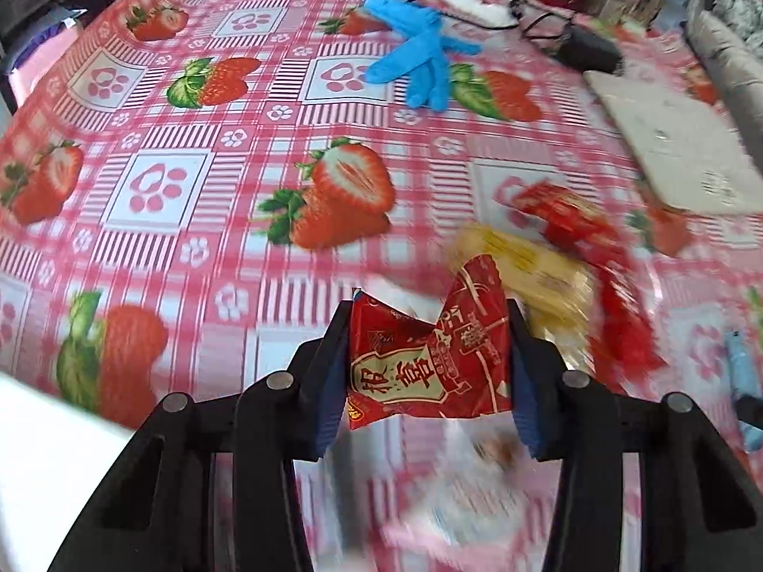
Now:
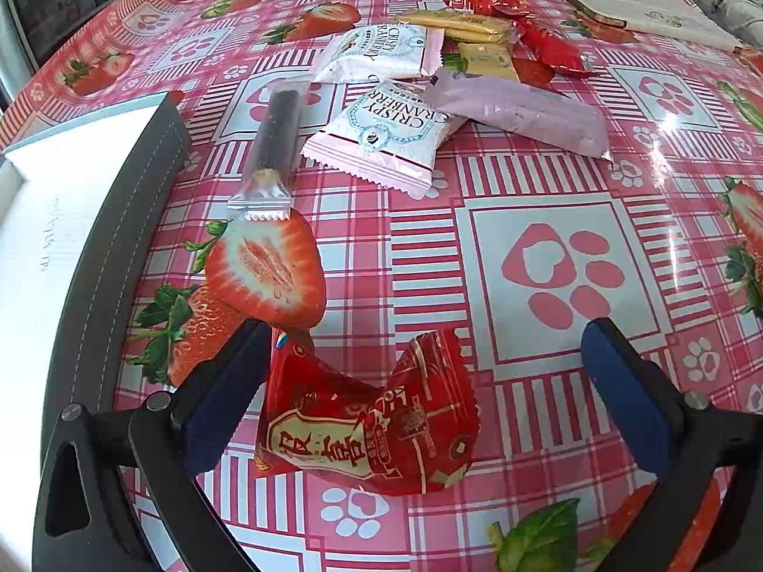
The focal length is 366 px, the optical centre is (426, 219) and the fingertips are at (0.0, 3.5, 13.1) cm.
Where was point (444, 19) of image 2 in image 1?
[527, 285]
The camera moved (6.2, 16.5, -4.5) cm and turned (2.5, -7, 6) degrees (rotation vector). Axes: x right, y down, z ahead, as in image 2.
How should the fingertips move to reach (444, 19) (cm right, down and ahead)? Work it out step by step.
Same point in image 1: (527, 285)
Lens distortion: too large to triangulate
Depth by eye ≈ 21.6 cm
Right of the camera ≈ 1.2 cm
Down from the camera ≈ -13.2 cm
From the fingertips = (right, down, depth) - fingertips = (1.2, -13.2, 21.6) - (0.0, 3.5, 13.1) = (1.2, -16.7, 8.5) cm
Between the fingers? no
